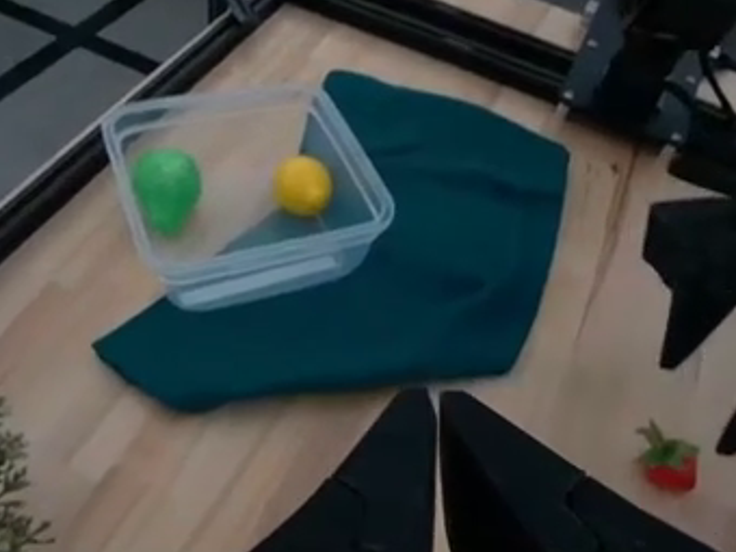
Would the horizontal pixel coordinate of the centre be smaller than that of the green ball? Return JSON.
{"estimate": "no"}
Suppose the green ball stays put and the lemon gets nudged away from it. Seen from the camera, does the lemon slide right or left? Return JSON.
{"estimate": "right"}
